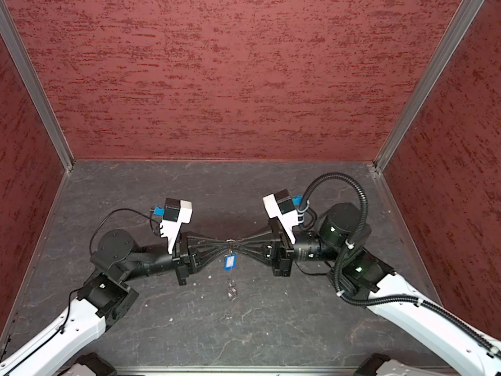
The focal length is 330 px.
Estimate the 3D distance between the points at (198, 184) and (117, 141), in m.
0.34
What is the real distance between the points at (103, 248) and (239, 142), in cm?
78.1
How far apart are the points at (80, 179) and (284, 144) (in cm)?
75.8
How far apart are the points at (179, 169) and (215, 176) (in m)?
0.14
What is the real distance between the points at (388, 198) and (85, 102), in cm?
112.6
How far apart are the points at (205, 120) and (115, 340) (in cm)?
72.3
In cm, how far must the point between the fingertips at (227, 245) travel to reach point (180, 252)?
9.7
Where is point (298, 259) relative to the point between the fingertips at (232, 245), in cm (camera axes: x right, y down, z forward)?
11.9, 2.5, -1.5
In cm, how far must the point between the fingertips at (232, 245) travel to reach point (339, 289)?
19.9
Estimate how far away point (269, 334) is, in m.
0.85
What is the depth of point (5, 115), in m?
0.89
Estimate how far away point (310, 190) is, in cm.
52.2
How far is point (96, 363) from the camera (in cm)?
67.1
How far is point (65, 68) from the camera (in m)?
0.98
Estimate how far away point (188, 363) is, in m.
0.80
